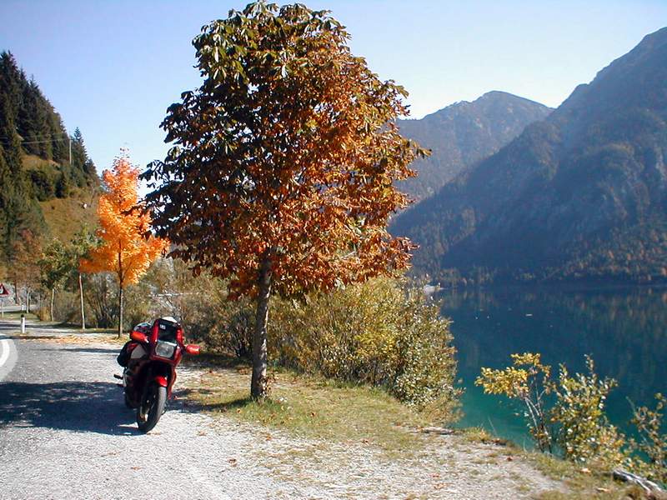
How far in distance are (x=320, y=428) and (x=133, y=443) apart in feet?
8.39

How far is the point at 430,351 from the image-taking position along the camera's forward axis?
1769 cm

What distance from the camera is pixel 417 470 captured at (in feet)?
20.6

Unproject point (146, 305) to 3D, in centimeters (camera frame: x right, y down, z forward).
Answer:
(-991, 293, 2994)

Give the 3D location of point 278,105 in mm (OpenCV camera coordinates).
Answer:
(-875, -2284, 8930)

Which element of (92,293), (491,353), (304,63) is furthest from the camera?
(491,353)

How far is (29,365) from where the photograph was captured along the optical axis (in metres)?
12.5

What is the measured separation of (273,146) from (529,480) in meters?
5.90

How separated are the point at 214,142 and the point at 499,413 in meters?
27.4

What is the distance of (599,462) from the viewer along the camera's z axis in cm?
720

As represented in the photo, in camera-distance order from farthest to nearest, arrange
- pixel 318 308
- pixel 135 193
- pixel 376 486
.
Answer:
pixel 135 193
pixel 318 308
pixel 376 486

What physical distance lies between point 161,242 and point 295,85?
14.9 m

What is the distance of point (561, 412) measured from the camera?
8.67 meters

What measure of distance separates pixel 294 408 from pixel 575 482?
15.4 feet

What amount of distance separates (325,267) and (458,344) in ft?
172

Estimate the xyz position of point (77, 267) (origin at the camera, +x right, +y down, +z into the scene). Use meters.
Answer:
(-14.11, 0.94, 31.12)

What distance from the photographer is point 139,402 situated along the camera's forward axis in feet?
25.6

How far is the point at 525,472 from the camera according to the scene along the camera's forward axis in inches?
239

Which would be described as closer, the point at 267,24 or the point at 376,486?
the point at 376,486

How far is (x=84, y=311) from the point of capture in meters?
36.9

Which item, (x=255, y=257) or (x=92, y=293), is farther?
(x=92, y=293)

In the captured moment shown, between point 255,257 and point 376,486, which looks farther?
point 255,257

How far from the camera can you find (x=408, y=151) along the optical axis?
9531 millimetres
